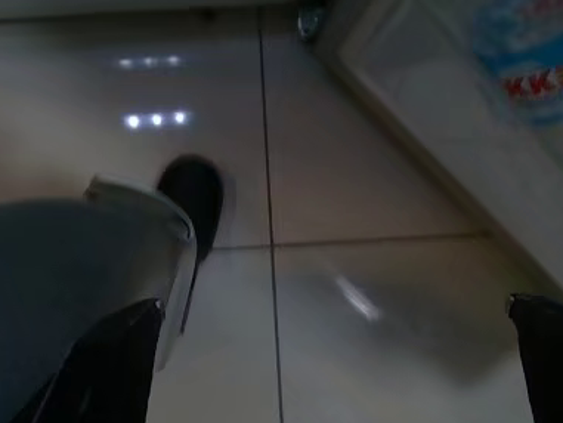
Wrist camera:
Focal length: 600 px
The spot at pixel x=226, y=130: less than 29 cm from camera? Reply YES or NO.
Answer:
NO
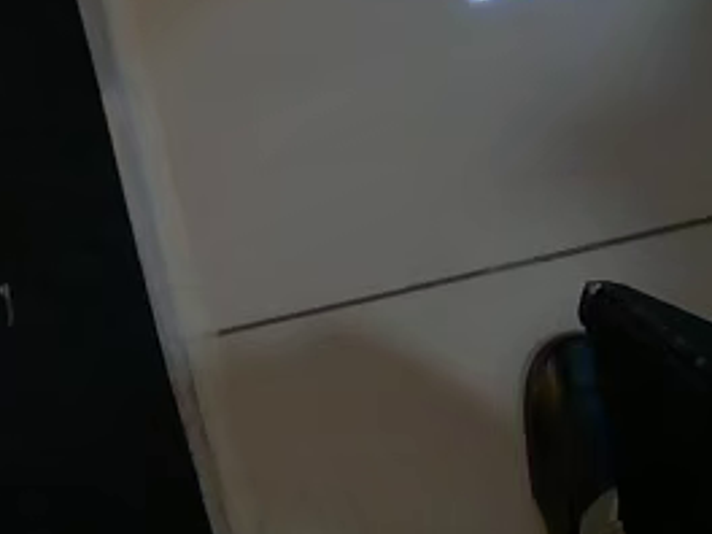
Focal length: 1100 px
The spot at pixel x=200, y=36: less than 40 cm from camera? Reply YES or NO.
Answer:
NO
